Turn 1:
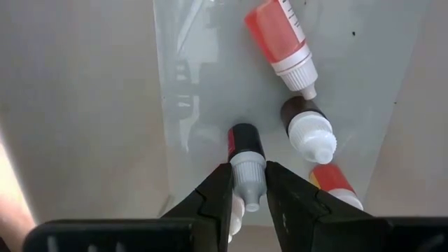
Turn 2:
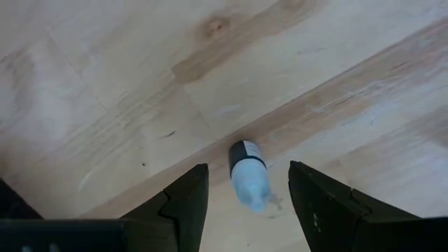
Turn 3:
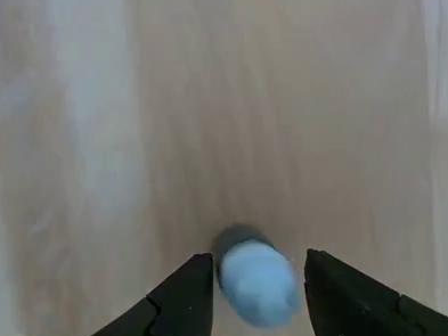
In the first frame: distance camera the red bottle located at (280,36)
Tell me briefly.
In camera coordinates, the red bottle located at (280,36) has a depth of 8.9 centimeters.

